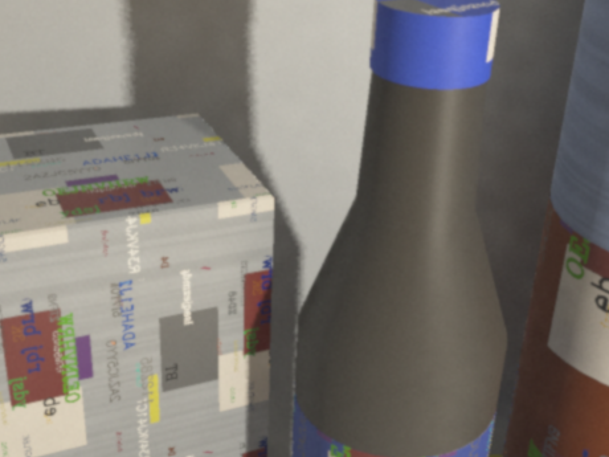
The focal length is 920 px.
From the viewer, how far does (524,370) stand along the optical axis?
1.065ft

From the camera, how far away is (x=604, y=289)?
0.908ft

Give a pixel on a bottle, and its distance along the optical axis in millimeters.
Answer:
(404, 302), 234 millimeters

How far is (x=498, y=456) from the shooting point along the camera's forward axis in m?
0.419

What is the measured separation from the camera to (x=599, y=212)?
27.1cm

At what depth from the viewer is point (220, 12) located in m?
0.315

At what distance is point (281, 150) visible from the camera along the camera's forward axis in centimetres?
34.0

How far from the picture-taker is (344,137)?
34.0 cm

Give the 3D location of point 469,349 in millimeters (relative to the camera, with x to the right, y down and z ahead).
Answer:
(43, 32, 240)

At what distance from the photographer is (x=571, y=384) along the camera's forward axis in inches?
11.72
